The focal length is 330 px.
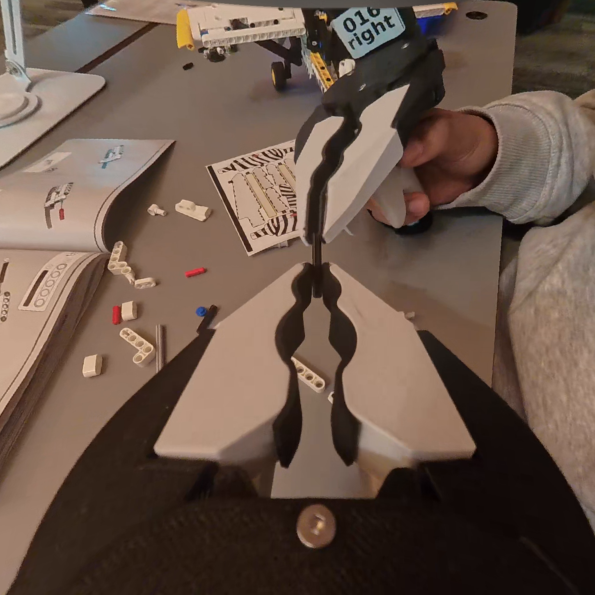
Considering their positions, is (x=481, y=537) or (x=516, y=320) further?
(x=516, y=320)

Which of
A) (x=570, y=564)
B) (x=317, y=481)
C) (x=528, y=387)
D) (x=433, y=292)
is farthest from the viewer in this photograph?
(x=433, y=292)

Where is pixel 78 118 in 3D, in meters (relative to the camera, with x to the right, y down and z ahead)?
(-0.271, -0.223, 0.438)

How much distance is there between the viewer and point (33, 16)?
2.706 meters

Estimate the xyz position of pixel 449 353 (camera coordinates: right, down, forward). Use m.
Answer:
(0.041, 0.015, 0.085)

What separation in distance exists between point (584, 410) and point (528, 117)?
0.205 meters

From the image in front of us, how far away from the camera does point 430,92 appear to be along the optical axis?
0.168 meters

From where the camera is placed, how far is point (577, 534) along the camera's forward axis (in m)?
0.049

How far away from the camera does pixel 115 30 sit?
59.2 centimetres

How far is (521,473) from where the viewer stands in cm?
5.8

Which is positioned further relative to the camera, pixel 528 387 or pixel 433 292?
pixel 433 292

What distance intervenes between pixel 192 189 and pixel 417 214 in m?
0.228

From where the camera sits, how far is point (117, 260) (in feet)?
0.942

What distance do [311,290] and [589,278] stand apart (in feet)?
0.661

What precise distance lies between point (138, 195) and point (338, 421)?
1.114 ft

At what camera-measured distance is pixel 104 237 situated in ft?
0.939

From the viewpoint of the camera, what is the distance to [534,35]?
2102 millimetres

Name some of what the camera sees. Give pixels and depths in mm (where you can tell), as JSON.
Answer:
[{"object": "grey table", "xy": [418, 290], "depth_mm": 253}, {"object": "thin black axle", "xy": [317, 260]}, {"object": "striped sticker sheet", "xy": [260, 196], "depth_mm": 323}, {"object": "red pin", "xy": [195, 271], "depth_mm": 278}, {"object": "open instruction booklet", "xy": [13, 311], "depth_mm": 251}]
